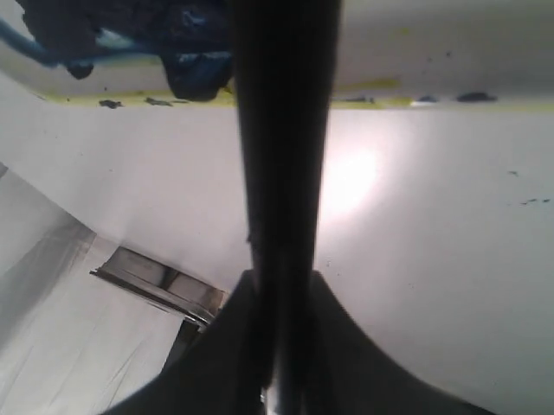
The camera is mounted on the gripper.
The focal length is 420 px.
Pixel <396, 226> lies at roughly 19 cm from the camera.
Going straight from pixel <396, 226> to pixel <353, 396> covers 14 cm.
The distance between the lens and pixel <353, 396> is 6 cm.
In this image, the depth of pixel <295, 279> is roughly 10 cm.
From the lens, pixel <338, 273> is about 30 cm away.
In camera coordinates, pixel <396, 31> has a depth of 10 cm.
